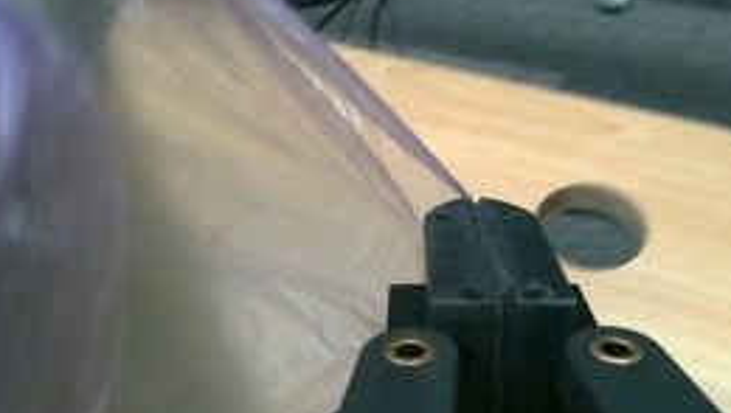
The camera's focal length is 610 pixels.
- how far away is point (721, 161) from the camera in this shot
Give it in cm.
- Looks like 28.0 centimetres.
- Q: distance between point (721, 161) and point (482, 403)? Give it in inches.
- I'd say 10.2 inches.
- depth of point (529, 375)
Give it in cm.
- Point (529, 375) sits about 7.9 centimetres away.
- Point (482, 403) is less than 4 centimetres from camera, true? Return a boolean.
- False
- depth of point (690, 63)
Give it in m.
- Its depth is about 1.285 metres.
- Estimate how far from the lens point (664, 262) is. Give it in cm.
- It's 25.0 centimetres away.
